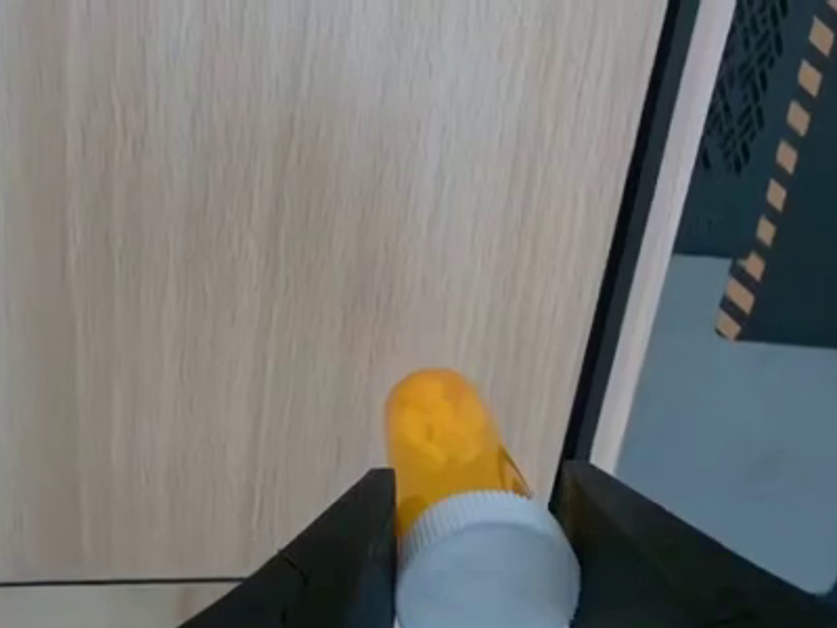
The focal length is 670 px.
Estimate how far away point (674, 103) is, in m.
0.171
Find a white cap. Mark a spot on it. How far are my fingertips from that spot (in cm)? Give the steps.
Where the fingertips would meet: pixel (469, 494), depth ≈ 10.9 cm
White cap: pixel (430, 597), depth ≈ 8.8 cm
Ahead = object depth - fingertip depth = 8.8 - 10.9 = -2.1 cm
Right of the fingertips ≈ -0.7 cm
Down from the fingertips ≈ 1.0 cm
Total distance = √(ahead² + right² + down²) = √((-2.1)² + (-0.7)² + 1.0²) = 2.4 cm
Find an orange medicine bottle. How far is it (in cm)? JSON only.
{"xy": [446, 444], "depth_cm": 11.7}
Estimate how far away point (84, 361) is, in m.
0.153
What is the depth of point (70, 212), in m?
0.142
